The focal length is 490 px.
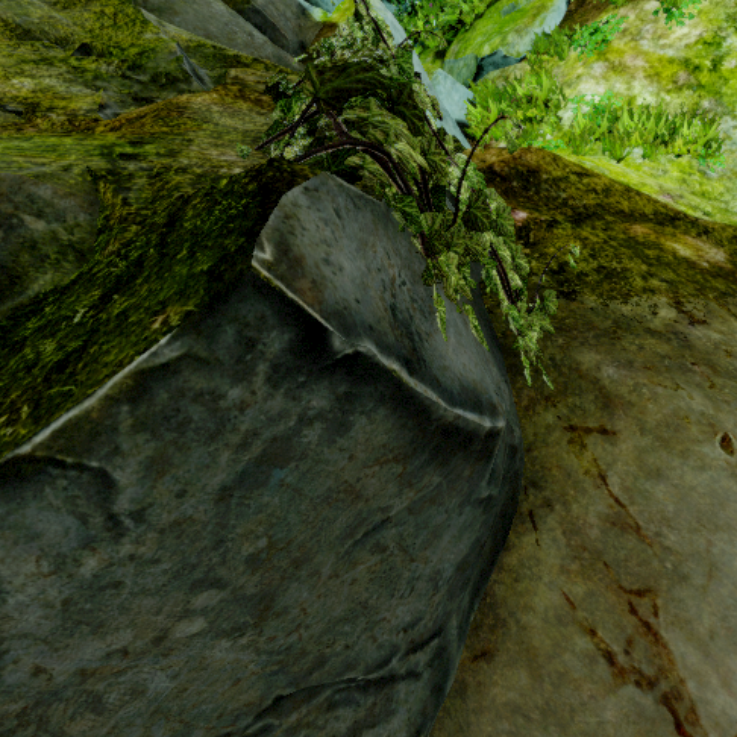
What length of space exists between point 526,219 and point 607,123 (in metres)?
3.10

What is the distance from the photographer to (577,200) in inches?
160

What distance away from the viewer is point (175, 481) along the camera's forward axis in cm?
95

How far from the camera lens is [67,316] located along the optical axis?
99 cm

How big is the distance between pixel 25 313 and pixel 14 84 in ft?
6.39

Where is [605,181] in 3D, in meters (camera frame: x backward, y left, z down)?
(-4.32, -2.18, -1.73)

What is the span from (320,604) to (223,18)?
193 inches

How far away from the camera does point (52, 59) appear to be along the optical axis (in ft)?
8.03

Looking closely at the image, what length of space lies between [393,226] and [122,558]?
106 centimetres

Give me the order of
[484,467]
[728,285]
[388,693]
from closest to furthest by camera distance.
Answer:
[484,467] < [388,693] < [728,285]

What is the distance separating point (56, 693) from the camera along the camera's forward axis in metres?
1.08

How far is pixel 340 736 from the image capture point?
1696 millimetres

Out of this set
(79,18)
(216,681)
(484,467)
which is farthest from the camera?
(79,18)

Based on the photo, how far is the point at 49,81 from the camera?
2312mm

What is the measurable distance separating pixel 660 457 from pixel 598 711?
1.21 metres

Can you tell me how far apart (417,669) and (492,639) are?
76 cm

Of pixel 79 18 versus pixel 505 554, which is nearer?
pixel 505 554

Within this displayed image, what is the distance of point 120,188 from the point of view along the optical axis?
118 centimetres

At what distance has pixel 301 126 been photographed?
1.52m

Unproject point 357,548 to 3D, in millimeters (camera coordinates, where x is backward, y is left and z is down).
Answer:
(-1367, 31, 483)

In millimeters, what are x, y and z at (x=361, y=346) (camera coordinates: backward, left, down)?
(-1022, 14, -50)

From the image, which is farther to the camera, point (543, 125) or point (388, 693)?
point (543, 125)
